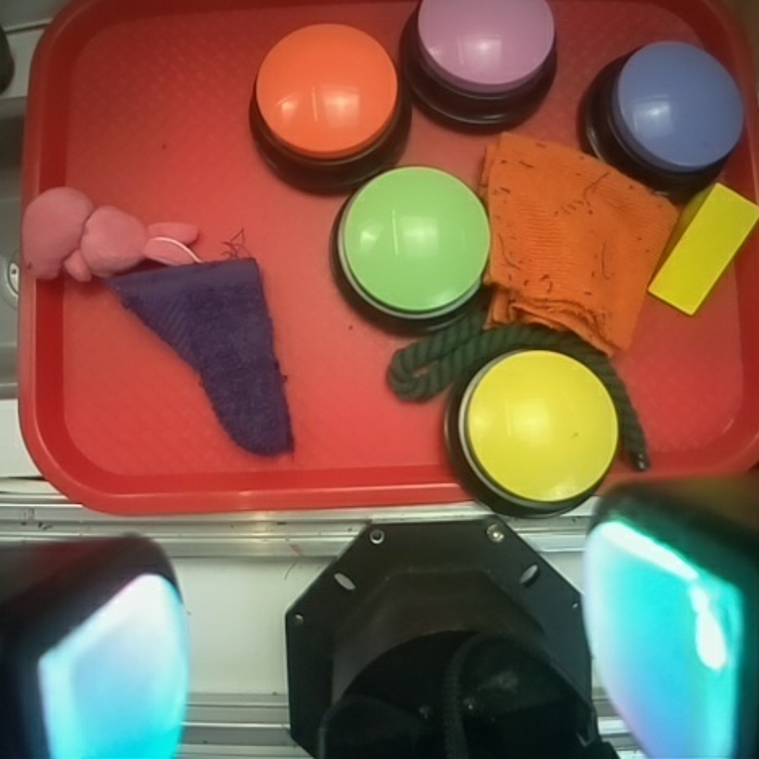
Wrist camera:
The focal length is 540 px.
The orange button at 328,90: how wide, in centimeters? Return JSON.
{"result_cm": 7.3}
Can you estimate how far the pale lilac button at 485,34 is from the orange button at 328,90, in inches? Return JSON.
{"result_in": 3.5}
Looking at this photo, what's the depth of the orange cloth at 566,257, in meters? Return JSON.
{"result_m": 0.272}
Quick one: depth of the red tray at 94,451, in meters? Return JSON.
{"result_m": 0.286}
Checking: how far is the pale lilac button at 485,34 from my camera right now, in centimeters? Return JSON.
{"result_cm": 26.9}
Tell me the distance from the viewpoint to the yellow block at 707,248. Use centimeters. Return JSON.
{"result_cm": 29.2}
